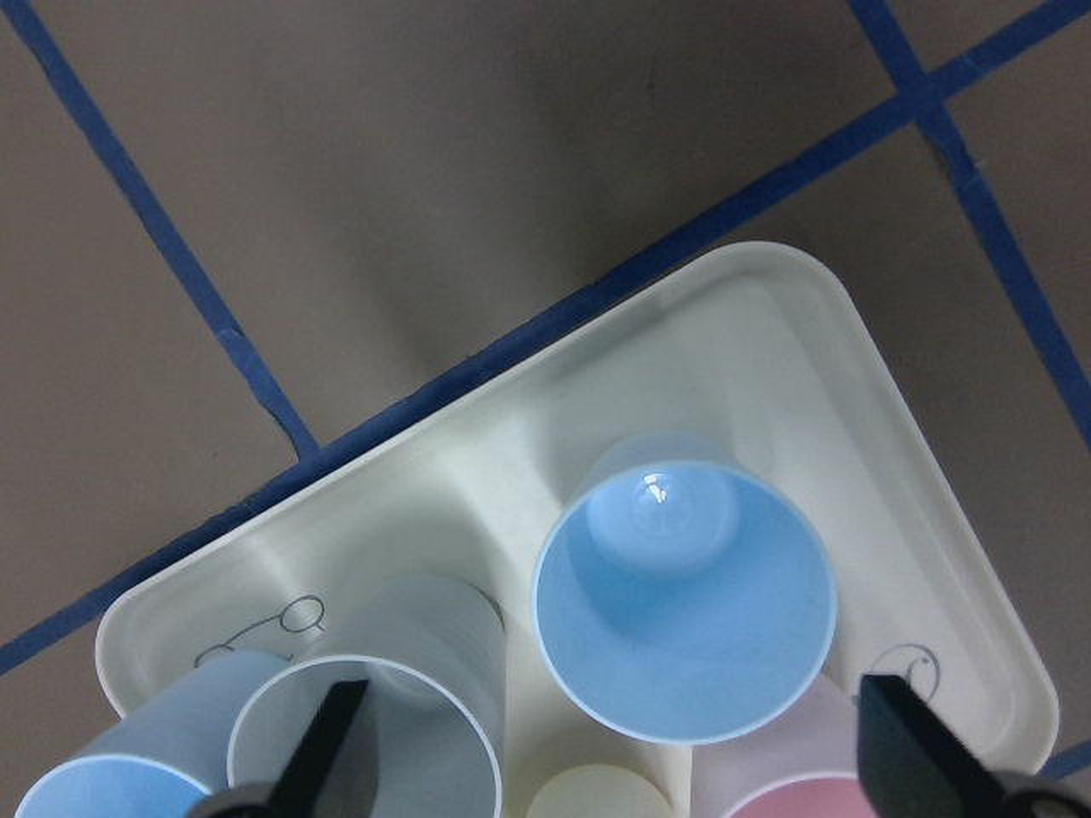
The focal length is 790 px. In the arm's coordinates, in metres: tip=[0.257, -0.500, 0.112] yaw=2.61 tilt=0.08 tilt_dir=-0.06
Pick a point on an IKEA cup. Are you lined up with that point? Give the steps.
IKEA cup: at (427, 638)
Going straight down, the gripper lands at: (610, 525)
Gap right in the picture ≈ -0.053 m
Gap up in the picture ≈ -0.016 m
Picture right, in the arm's axes = (cos(yaw), sin(yaw)) = (cos(2.61), sin(2.61)) = (-0.862, 0.507)
Picture up, in the arm's axes = (-sin(yaw), cos(yaw)) = (-0.507, -0.862)
Move = gap right × picture right + gap up × picture up = -0.053 × (-0.862, 0.507) + (-0.016) × (-0.507, -0.862) = (0.054, -0.013) m
New position = tip + move = (0.257, -0.500) + (0.054, -0.013) = (0.311, -0.513) m
Length of the move = √(0.054² + (-0.013)²) = 0.056 m
Lined up (within 0.02 m)? 0.056 ≥ 0.02, so no
